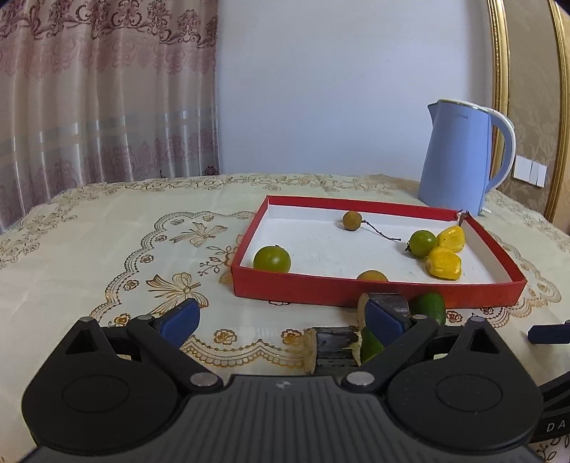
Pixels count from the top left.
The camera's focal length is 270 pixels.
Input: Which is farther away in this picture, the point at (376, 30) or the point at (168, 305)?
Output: The point at (376, 30).
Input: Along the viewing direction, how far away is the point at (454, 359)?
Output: 6 cm, roughly.
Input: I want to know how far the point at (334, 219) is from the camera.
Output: The point at (334, 219) sits about 38 cm away.
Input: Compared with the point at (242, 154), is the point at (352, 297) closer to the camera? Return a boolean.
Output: true
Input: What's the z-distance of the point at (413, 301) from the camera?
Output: 21 cm, roughly.
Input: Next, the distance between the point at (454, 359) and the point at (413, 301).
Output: Around 16 cm, point to point.
